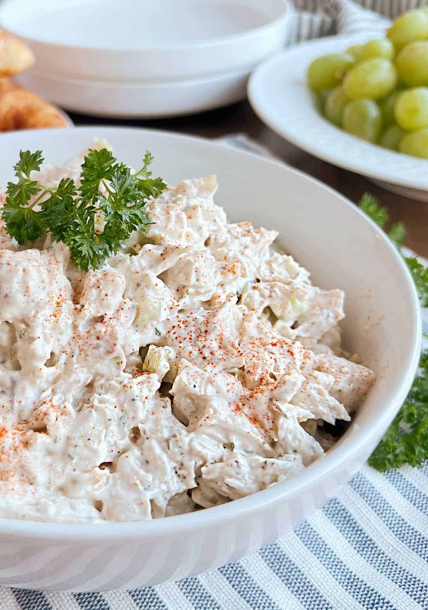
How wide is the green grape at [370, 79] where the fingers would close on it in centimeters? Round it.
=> 2
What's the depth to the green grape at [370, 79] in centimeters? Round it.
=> 48
